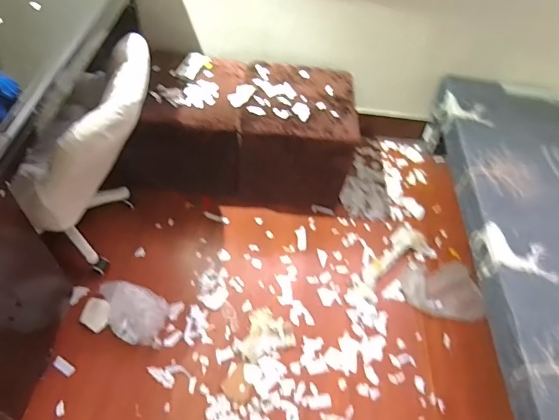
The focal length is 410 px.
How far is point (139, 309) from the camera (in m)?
1.243
